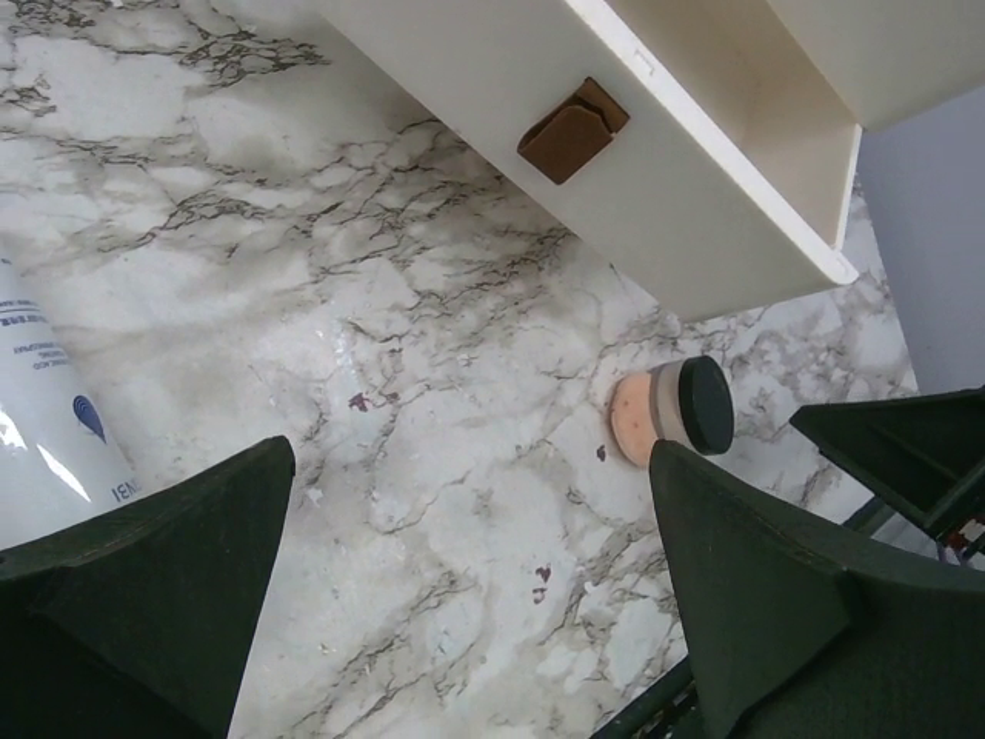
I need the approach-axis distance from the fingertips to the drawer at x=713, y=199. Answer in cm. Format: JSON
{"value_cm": 11.4}
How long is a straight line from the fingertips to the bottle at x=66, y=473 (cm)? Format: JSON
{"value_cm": 12.8}
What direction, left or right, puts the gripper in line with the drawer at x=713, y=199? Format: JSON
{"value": "right"}
